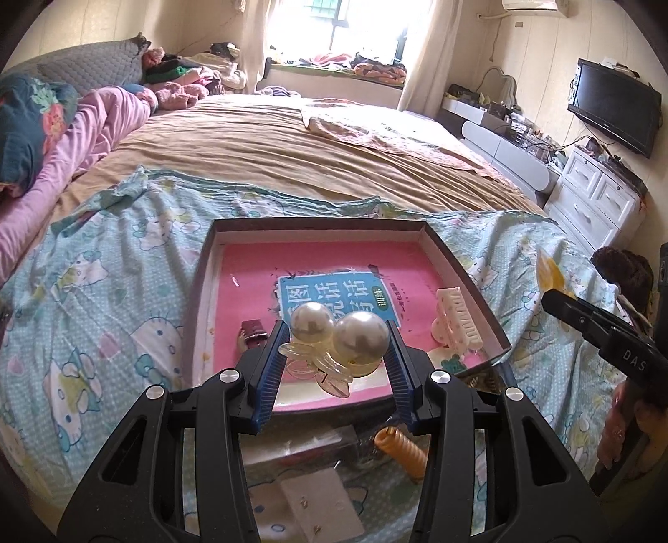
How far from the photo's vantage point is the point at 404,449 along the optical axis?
137 mm

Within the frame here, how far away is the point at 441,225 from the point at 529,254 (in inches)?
8.61

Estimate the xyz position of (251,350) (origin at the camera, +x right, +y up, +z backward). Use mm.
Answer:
(-31, -32, -91)

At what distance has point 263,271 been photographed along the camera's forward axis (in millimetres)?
290

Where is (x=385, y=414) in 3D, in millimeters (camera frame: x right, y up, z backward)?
(40, -111, -168)

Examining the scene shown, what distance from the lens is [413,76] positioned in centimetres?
205.4

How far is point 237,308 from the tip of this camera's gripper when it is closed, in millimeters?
152

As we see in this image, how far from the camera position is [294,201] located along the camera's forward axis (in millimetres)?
422

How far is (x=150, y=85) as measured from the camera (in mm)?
1163

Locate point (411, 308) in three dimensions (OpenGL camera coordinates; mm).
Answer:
(89, -47, -282)

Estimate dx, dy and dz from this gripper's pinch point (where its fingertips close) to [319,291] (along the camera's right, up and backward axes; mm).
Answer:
(-15, 8, -149)

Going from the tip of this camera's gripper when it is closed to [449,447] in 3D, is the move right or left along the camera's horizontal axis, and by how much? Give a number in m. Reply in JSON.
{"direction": "right", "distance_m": 0.028}

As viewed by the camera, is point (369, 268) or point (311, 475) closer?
point (311, 475)

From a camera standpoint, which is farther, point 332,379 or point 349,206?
point 349,206

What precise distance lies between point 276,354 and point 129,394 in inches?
7.18

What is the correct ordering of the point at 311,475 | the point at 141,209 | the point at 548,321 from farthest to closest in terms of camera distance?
the point at 141,209 > the point at 548,321 > the point at 311,475

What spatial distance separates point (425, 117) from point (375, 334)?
2.77 meters

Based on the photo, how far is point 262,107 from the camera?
1.03 m

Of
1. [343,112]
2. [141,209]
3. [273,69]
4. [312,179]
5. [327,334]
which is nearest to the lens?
[327,334]

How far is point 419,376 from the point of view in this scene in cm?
7.8

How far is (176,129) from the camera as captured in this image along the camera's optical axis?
0.70m

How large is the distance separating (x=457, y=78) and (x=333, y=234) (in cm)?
301.7

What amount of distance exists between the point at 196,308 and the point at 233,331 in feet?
0.14

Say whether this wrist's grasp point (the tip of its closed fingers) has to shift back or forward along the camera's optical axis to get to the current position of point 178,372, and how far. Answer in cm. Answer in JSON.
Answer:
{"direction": "forward", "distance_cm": 5.4}

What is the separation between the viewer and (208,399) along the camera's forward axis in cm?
6.1

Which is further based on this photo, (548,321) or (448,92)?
(448,92)

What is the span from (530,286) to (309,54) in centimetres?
314.7
